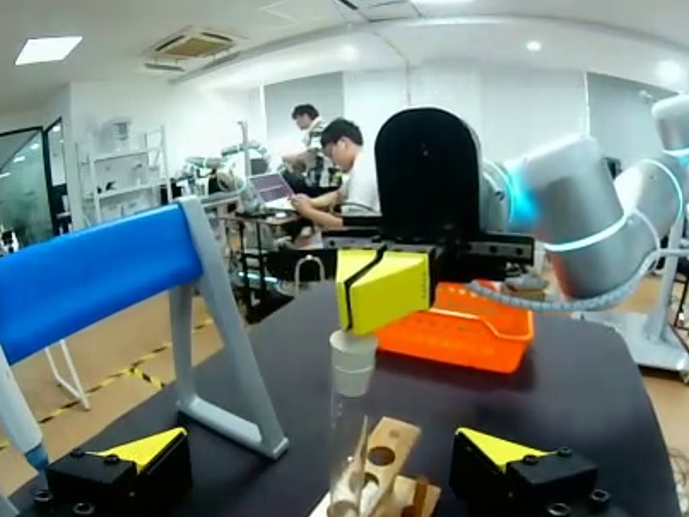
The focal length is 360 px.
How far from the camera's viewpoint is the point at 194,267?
11.74 inches

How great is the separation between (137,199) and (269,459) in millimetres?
4807

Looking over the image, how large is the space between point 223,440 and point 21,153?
5.94m

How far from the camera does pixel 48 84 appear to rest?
3.02 m

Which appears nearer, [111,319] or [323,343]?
[323,343]

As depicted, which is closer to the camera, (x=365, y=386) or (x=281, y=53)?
(x=365, y=386)

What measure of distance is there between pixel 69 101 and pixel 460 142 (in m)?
5.10

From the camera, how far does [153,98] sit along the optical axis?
14.311ft

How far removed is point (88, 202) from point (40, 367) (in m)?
2.72

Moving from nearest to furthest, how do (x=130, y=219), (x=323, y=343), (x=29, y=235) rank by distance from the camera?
1. (x=130, y=219)
2. (x=323, y=343)
3. (x=29, y=235)

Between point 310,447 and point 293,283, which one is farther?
point 293,283

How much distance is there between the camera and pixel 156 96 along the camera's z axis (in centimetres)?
441.0

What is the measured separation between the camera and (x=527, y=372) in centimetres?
47.4

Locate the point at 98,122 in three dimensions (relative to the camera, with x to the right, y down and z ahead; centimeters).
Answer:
(-311.3, -188.5, 368.8)

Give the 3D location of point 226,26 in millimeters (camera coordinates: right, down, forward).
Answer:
(-1162, -2487, 3114)

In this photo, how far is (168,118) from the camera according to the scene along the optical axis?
4646 millimetres

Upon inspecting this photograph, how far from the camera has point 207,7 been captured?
8.342ft

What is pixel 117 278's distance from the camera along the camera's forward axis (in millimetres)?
234

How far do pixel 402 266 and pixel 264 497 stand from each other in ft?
0.92

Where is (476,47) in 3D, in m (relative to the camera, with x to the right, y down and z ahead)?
(1.676, -2.689, 3.802)

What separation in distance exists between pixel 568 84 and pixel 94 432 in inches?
239.78

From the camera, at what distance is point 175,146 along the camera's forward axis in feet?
15.76

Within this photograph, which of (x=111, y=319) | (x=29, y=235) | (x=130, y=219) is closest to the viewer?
(x=130, y=219)
